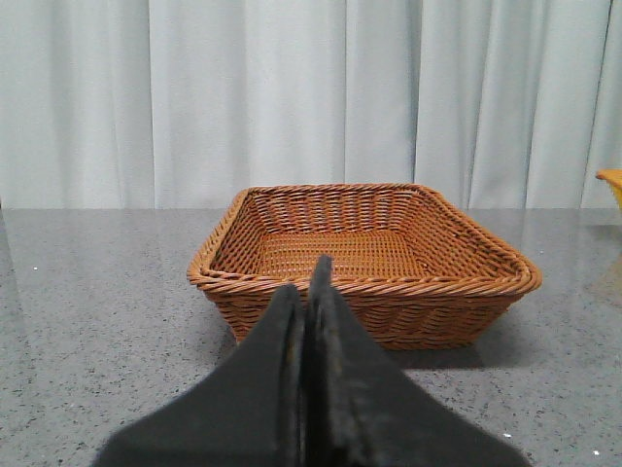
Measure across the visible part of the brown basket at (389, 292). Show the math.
True size ≈ 24.2 cm
Edge pixels: (193, 256), (541, 273)
Size in the image = sqrt((541 - 193)^2 + (273 - 256)^2) = 348 px
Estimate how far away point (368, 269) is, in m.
0.480
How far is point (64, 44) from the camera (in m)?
0.736
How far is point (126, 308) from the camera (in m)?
0.424
